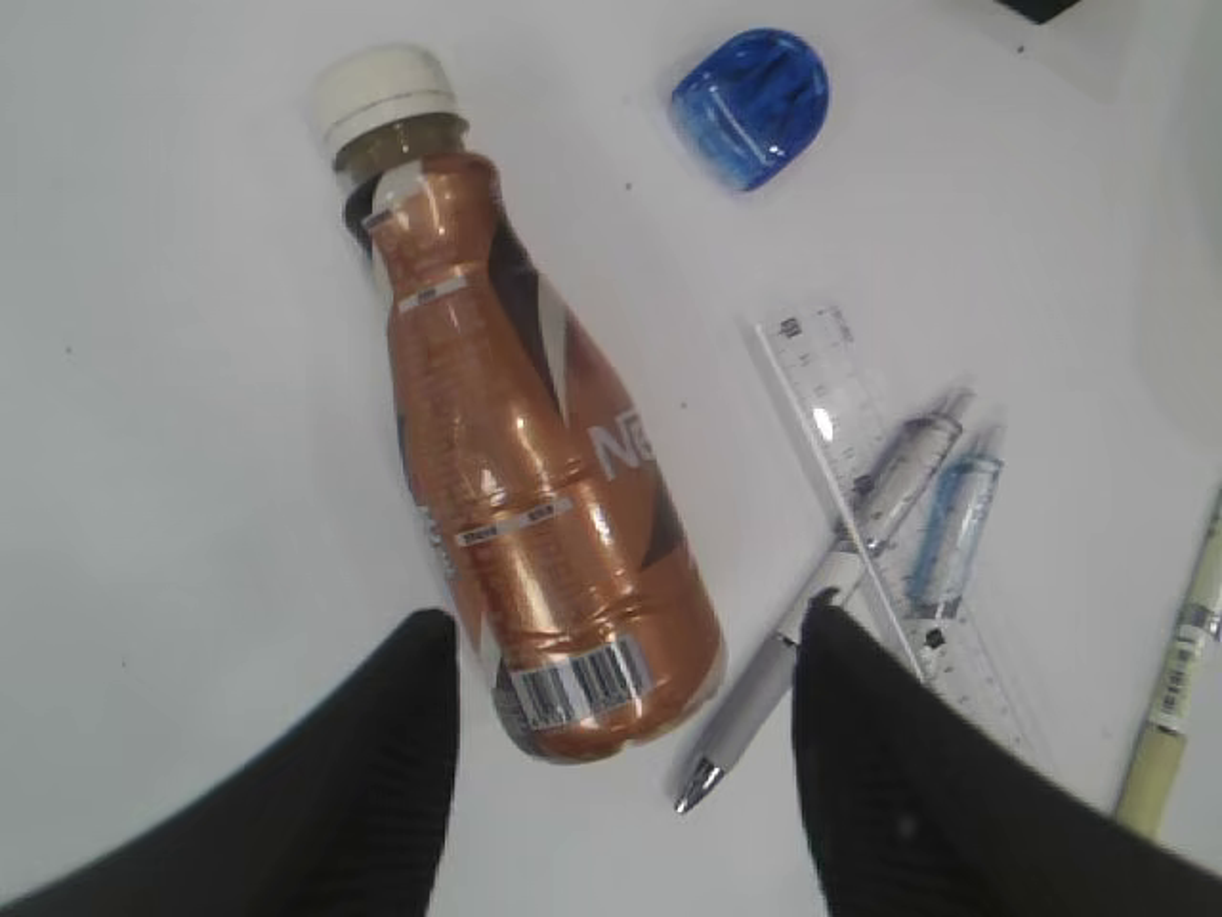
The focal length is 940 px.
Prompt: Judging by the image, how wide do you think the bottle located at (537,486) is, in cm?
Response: 5 centimetres

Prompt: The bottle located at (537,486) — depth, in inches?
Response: 8 inches

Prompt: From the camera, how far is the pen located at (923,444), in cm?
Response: 28 centimetres

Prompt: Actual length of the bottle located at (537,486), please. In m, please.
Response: 0.16 metres

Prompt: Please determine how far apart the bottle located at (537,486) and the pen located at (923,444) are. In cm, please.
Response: 13 centimetres

